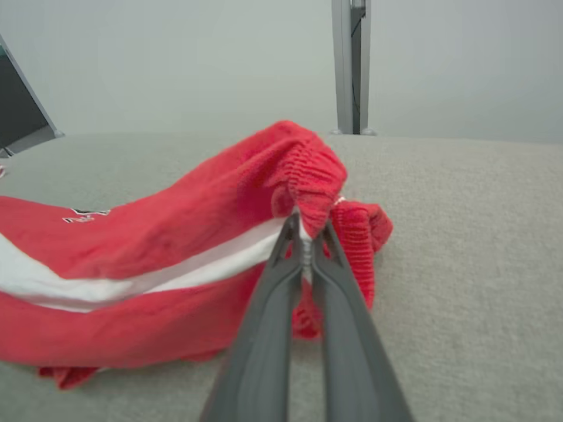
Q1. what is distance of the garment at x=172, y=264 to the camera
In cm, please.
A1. 15.2 cm from the camera.

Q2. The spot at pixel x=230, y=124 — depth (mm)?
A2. It's roughly 779 mm from the lens.

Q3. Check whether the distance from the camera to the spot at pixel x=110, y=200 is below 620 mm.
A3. Yes.

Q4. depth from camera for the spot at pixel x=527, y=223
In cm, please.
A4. Depth: 19.5 cm.

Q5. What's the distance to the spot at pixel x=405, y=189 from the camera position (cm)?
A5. About 25.0 cm from the camera.

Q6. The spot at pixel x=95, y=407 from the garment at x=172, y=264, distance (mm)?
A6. About 86 mm apart.

